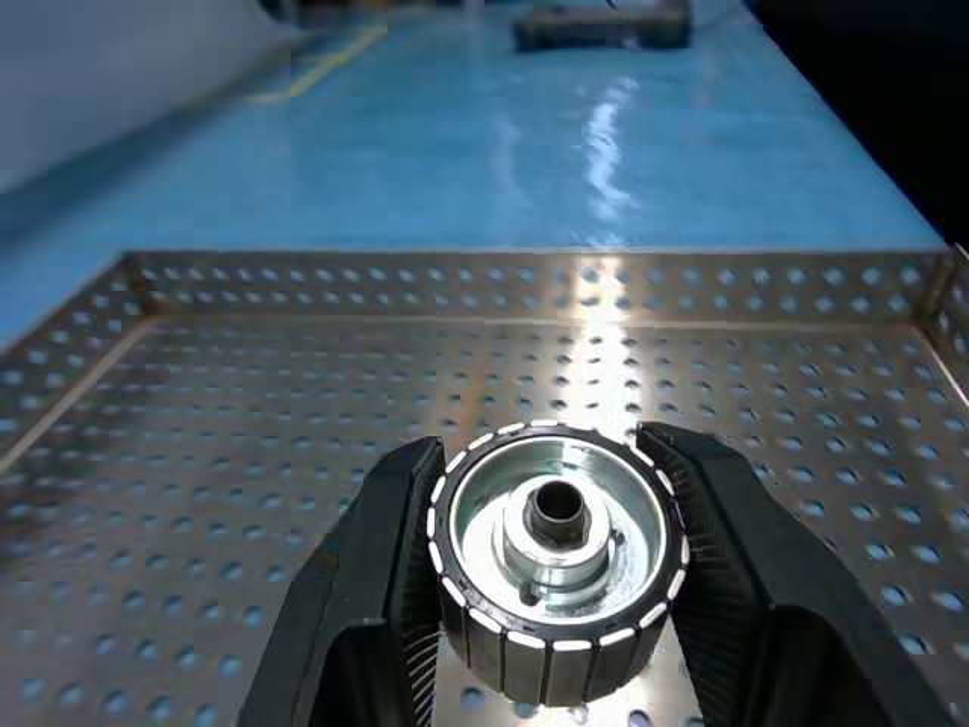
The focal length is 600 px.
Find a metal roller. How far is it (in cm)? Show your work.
Pixel: (560, 552)
Edges: (440, 586), (683, 536)
Span in the image = sqrt((683 - 440)^2 + (586 - 536)^2) = 248 px
Physical span: about 3.3 cm
Depth = focal length * physical span / span in the image = 600 * 3.3 / 248 = 8.0 cm
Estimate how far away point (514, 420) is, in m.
0.243
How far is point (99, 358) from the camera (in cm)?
30.3
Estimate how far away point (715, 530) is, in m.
0.073
